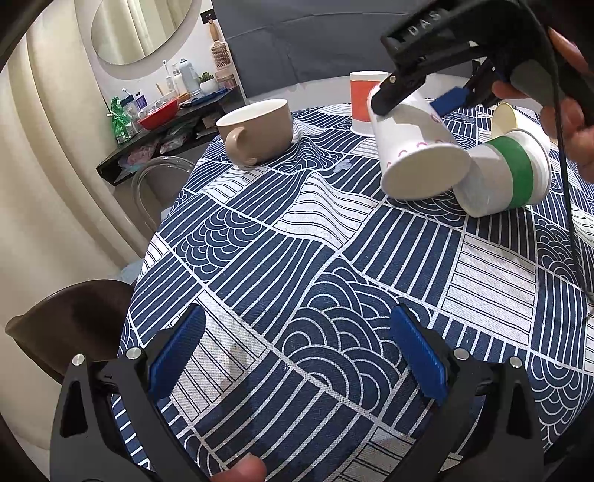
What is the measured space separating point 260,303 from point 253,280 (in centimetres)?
2.0

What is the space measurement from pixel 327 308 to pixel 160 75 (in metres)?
1.092

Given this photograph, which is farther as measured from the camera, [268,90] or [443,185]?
[268,90]

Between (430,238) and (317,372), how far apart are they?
11.9 cm

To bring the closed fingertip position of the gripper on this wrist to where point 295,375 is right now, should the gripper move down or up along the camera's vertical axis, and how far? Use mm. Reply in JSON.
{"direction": "down", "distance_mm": 31}

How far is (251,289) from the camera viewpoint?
15.3cm

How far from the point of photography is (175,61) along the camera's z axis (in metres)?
0.632

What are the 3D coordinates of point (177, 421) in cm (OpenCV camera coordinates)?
(-7.2, 10.8, 9.2)

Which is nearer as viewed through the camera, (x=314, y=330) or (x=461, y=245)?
(x=314, y=330)

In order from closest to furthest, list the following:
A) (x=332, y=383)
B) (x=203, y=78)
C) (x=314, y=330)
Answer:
(x=332, y=383) → (x=314, y=330) → (x=203, y=78)

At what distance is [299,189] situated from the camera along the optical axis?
20.9 cm

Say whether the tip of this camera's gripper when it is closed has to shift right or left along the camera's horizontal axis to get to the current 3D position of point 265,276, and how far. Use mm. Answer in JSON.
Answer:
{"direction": "left", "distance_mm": 21}

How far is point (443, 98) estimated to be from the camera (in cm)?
14.0

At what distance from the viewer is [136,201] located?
689 millimetres

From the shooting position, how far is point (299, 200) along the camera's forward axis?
199 mm

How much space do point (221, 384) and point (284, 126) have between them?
0.274m

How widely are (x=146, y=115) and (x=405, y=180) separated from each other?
103.2 centimetres

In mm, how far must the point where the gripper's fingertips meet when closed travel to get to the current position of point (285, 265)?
35

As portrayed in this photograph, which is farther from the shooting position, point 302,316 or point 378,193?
point 378,193

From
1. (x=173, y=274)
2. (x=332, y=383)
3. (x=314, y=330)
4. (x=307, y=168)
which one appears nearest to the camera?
(x=332, y=383)

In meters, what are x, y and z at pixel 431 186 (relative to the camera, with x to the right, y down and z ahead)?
(0.101, -0.041, 0.146)

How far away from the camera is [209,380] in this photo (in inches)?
4.40

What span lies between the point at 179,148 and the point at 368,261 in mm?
818

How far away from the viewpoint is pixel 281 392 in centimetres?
9.8

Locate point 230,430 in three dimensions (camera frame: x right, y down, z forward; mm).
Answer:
(-35, 100, 88)

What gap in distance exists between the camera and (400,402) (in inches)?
3.29

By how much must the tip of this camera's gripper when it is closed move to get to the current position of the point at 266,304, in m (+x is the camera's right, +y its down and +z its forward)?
(-0.018, 0.005, 0.011)
